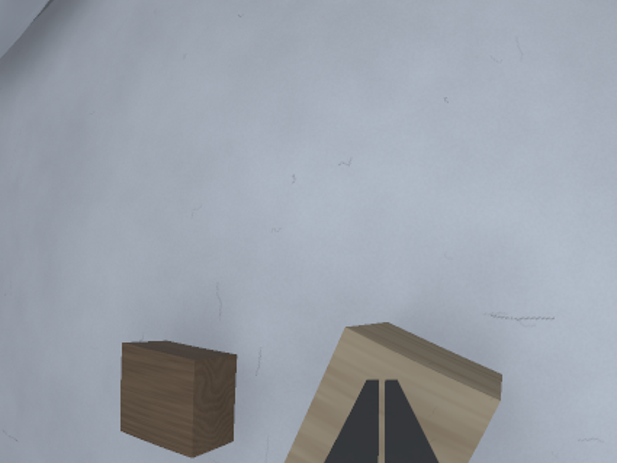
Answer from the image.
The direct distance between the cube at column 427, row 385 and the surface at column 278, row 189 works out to 81 mm.
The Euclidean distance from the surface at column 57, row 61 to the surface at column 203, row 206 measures 148 mm.
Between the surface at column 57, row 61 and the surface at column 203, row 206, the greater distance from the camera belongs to the surface at column 57, row 61.
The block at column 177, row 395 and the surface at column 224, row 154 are 80 mm apart.
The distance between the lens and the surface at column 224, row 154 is 155 mm.
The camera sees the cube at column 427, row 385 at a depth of 83 mm.
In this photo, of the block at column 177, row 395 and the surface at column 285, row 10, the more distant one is the surface at column 285, row 10.
